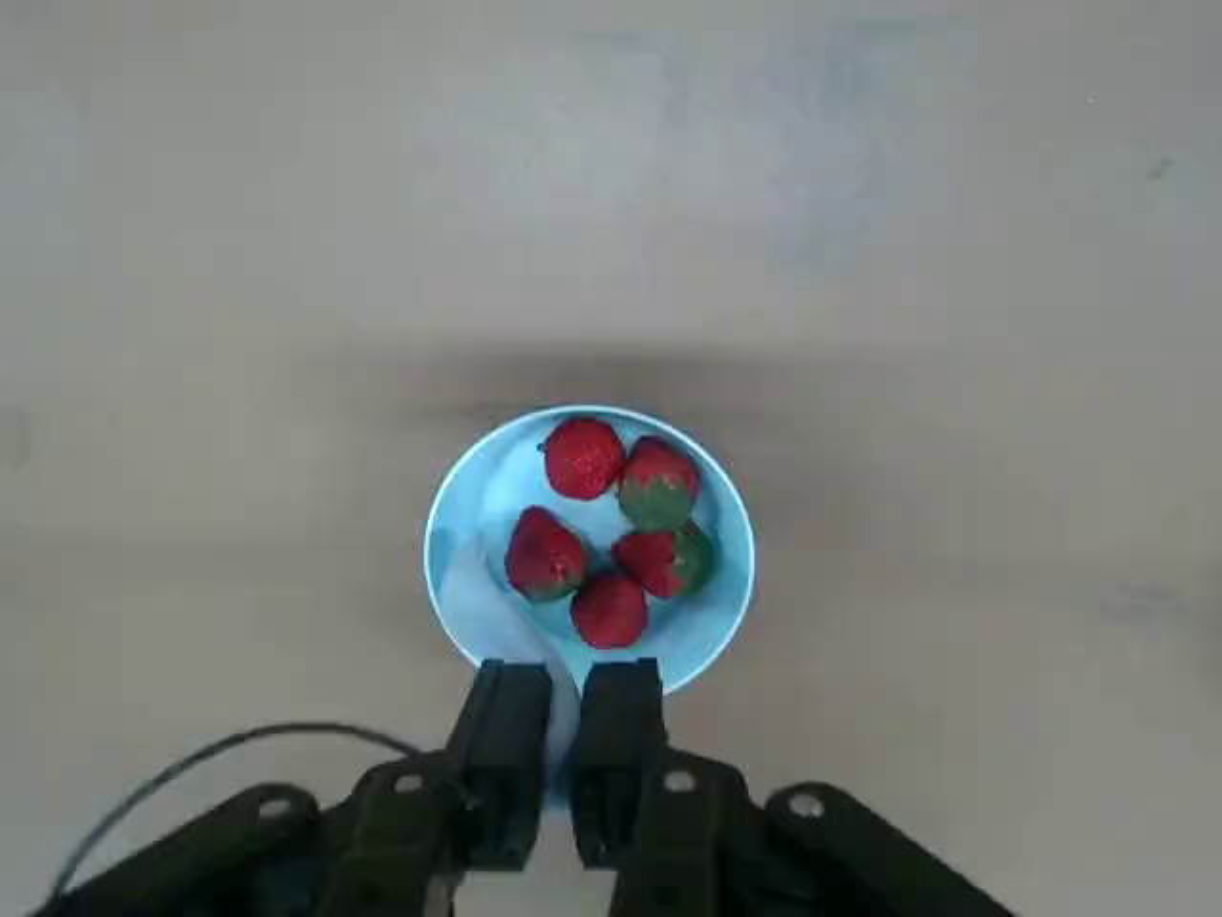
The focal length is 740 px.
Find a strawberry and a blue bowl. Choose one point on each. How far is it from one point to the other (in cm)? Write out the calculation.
Strawberry: pixel (545, 562), depth ≈ 28.6 cm
Blue bowl: pixel (499, 478), depth ≈ 29.3 cm
Gap in the image plane ≈ 3.7 cm
Depth gap = 29.3 - 28.6 = 0.7 cm
Total distance = sqrt(gap in the image plane^2 + depth gap^2) = sqrt(3.7^2 + 0.7^2) = 3.8 cm
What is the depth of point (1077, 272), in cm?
28.4
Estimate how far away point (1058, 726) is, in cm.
33.9
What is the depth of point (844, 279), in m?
0.285
